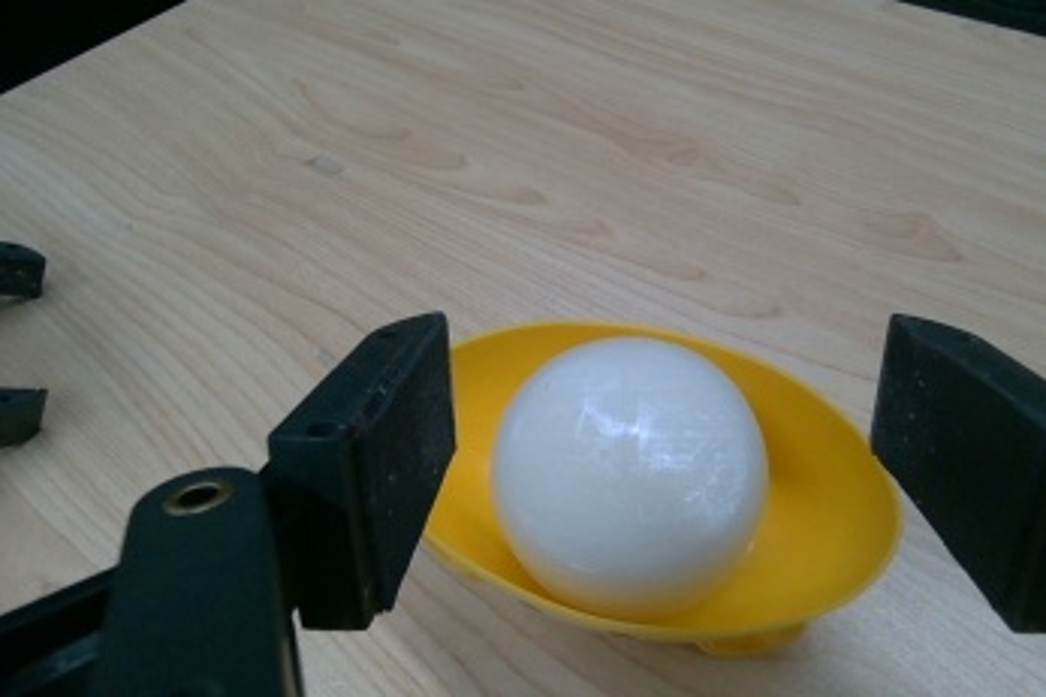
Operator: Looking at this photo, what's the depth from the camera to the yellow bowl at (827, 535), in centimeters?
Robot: I'd estimate 15.6 centimeters.
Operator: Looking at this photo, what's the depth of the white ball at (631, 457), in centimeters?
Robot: I'd estimate 14.6 centimeters.
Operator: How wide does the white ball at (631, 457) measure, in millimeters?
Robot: It's about 63 millimeters across.
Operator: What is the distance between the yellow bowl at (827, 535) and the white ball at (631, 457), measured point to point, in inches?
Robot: Best guess: 2.1 inches.
